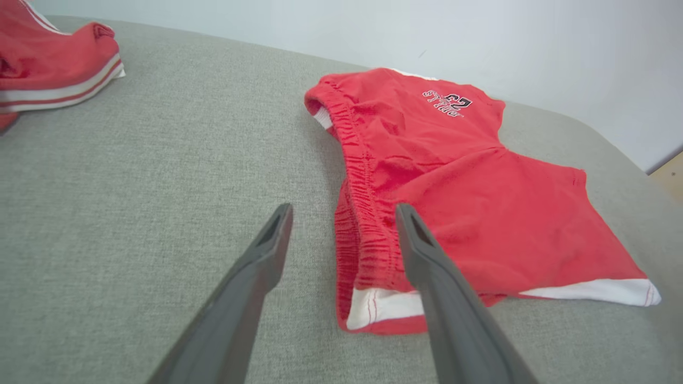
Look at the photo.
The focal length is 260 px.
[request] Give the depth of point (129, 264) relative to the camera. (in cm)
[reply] about 12.3 centimetres
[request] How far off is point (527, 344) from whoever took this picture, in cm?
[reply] about 15.7 centimetres
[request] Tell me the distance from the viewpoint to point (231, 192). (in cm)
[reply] about 16.0 centimetres
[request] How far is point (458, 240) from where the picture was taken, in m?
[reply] about 0.175 metres
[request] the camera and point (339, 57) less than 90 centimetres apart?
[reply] yes
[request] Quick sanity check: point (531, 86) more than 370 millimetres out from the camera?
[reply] yes
